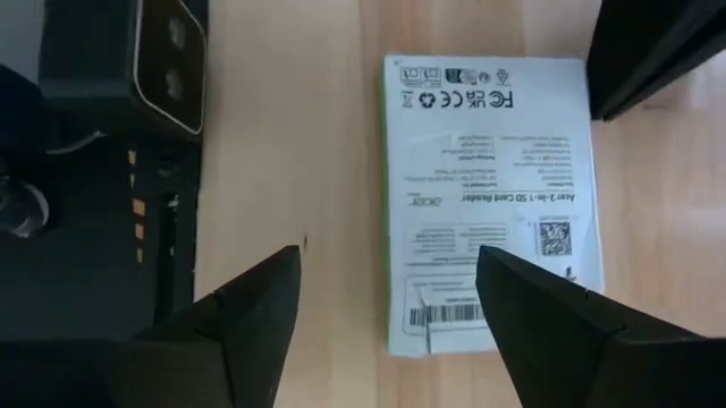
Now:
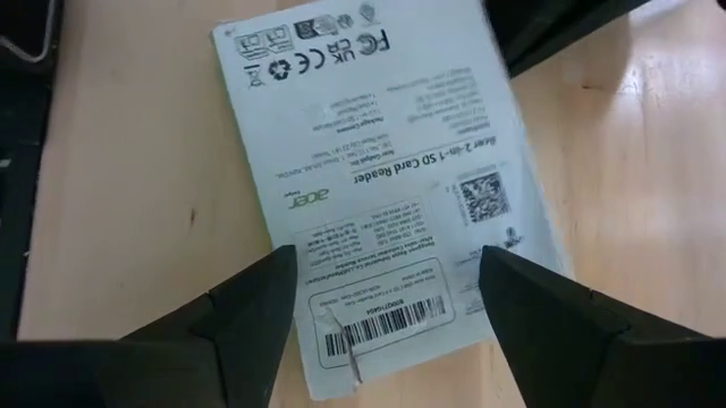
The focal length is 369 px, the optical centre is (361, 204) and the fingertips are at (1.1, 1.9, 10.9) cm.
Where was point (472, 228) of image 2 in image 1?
[540, 259]
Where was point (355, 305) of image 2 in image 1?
[439, 292]
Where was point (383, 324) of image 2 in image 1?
[457, 313]
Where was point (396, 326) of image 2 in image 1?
[465, 317]
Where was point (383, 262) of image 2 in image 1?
[469, 265]
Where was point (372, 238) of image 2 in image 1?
[465, 245]
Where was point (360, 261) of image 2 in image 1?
[451, 259]
